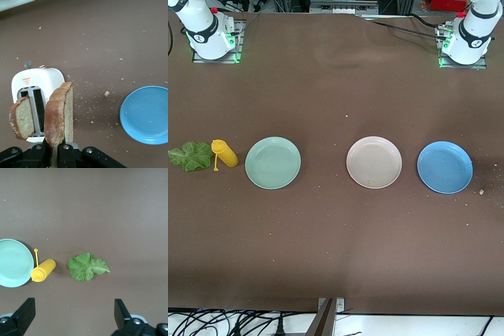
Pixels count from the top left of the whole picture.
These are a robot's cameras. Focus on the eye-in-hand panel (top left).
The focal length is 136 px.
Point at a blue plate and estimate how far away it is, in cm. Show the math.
Position in the image: (149, 114)
Endpoints: (147, 86), (147, 144)
Size in pixels = 144 − 86 = 58 px
Real size ≈ 19.7 cm
Distance = focal length × real size / size in pixels = 136 × 19.7 / 58 = 46.2 cm
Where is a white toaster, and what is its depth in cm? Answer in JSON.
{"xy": [52, 75], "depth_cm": 41.7}
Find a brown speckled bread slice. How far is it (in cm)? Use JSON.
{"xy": [60, 111], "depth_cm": 12.6}
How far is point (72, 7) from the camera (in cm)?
49.7
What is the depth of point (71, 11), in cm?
49.9
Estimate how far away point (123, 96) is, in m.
0.481
